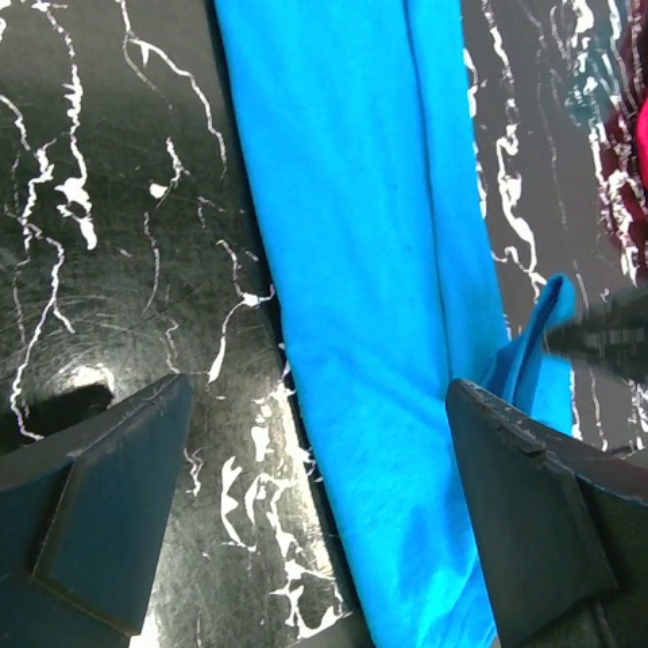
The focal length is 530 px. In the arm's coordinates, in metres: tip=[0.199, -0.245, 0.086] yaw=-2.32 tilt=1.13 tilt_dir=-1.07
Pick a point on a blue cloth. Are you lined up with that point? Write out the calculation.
Blue cloth: pixel (348, 88)
Going straight down, the gripper lands at: (213, 402)
Gap right in the image ≈ 0.057 m
Gap up in the image ≈ 0.154 m
Image right, in the arm's axes = (cos(yaw), sin(yaw)) = (cos(-2.32), sin(-2.32)) = (-0.681, -0.732)
Image up, in the arm's axes = (-sin(yaw), cos(yaw)) = (0.732, -0.681)
Move = gap right · image right + gap up · image up = 0.057 · (-0.681, -0.732) + 0.154 · (0.732, -0.681) = (0.074, -0.147) m
Target = tip + move = (0.199, -0.245) + (0.074, -0.147) = (0.273, -0.392) m
Length of the move = √(0.074² + (-0.147)²) = 0.165 m
Lined up (within 0.02 m)? 0.165 ≥ 0.02, so no
